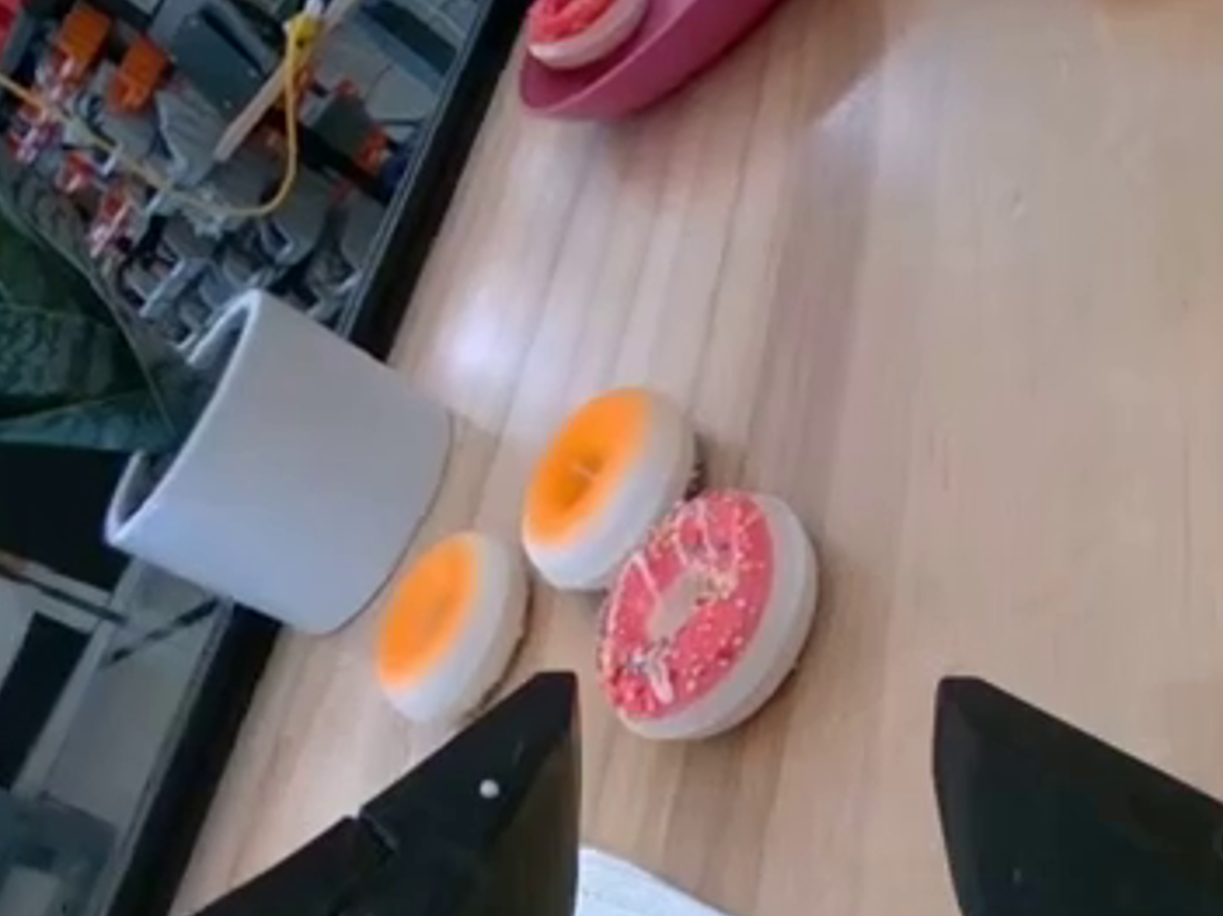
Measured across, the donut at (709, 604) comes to 0.046 meters.
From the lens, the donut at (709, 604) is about 0.199 meters away.
